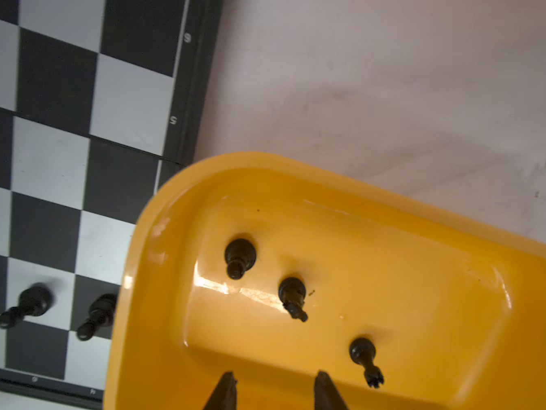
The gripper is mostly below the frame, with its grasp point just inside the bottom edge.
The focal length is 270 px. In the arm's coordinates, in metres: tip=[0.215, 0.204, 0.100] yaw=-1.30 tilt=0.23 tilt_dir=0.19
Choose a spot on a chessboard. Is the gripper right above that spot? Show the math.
Chessboard: at (48, 97)
Going straight down, the gripper lands at: (267, 281)
Error right in the picture ≈ -0.106 m
Error up in the picture ≈ 0.099 m
Picture right, in the arm's axes = (cos(yaw), sin(yaw)) = (cos(-1.30), sin(-1.30)) = (0.267, -0.964)
Picture up, in the arm's axes = (-sin(yaw), cos(yaw)) = (0.964, 0.267)
Move = error right × picture right + error up × picture up = -0.106 × (0.267, -0.964) + 0.099 × (0.964, 0.267) = (0.067, 0.129) m
Target = tip + move = (0.215, 0.204) + (0.067, 0.129) = (0.282, 0.333) m
Length of the move = √(0.067² + 0.129²) = 0.145 m
Lined up (within 0.02 m)? 0.145 ≥ 0.02, so no
